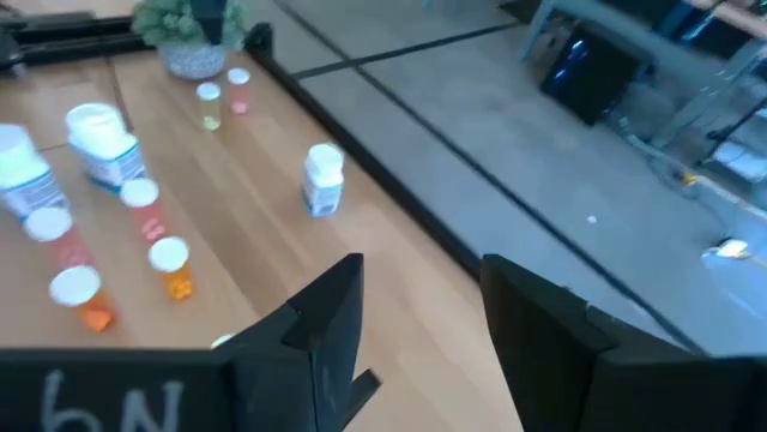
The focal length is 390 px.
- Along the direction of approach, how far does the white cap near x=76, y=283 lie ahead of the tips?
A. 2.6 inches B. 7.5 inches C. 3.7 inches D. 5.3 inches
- D
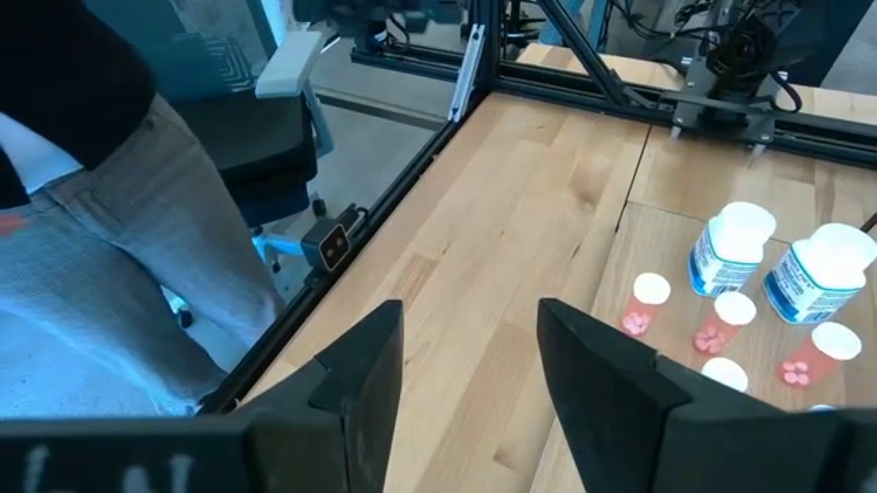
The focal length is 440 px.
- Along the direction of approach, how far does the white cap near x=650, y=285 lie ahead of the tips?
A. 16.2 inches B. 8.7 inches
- B
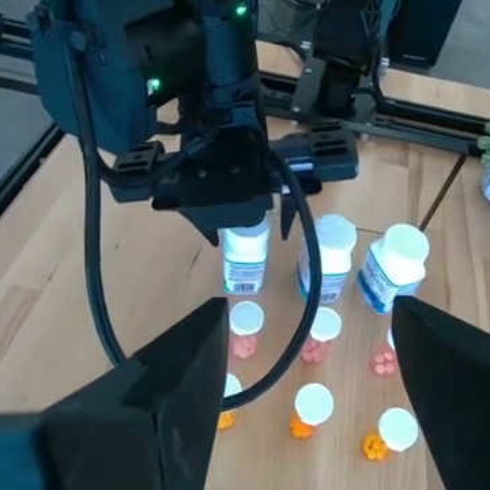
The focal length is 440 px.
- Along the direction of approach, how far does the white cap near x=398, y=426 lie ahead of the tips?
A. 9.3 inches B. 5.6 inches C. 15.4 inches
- B
